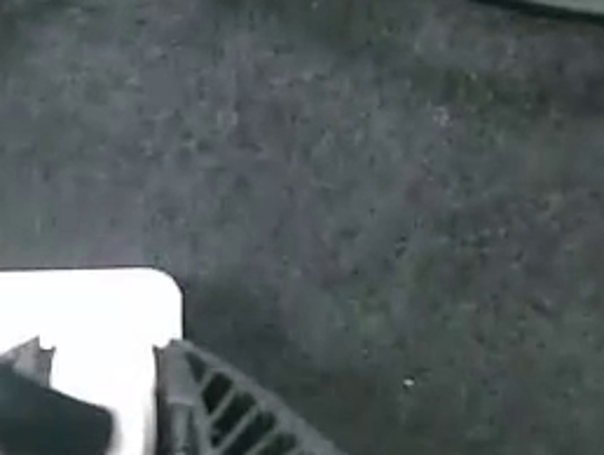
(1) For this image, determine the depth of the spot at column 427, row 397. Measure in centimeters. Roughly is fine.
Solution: 14 cm
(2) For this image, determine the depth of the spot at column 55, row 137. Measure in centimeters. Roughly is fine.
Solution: 14 cm
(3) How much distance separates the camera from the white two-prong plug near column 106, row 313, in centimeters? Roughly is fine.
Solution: 13 cm
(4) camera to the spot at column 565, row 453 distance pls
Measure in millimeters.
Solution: 140 mm
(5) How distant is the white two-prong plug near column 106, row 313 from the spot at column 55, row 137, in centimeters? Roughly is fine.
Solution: 3 cm
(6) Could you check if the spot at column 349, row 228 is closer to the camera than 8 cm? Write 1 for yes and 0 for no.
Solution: 0
